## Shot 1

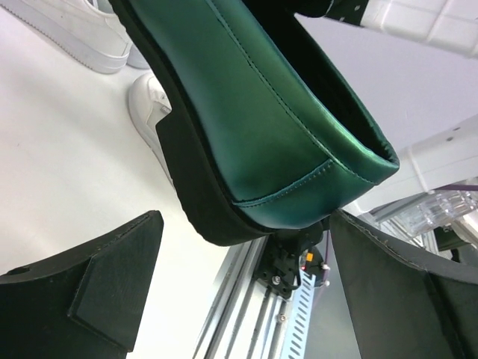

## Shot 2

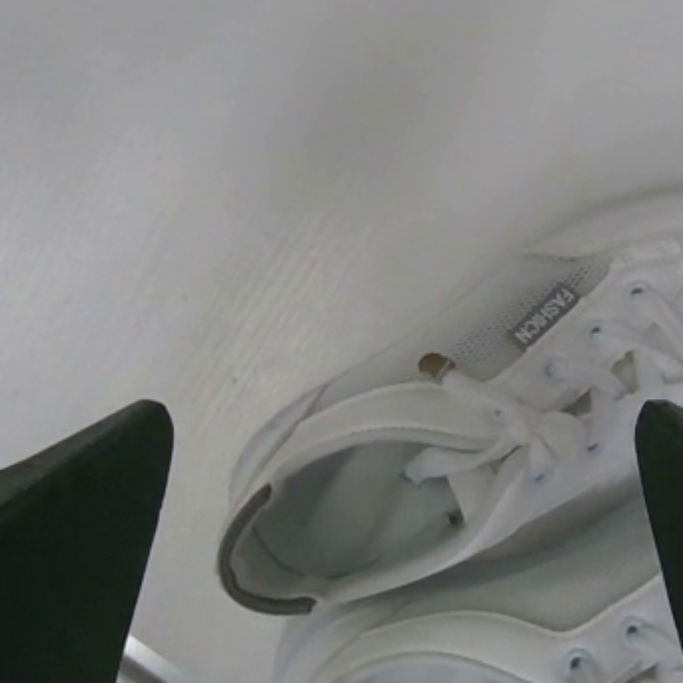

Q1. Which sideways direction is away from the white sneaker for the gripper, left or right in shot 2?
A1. left

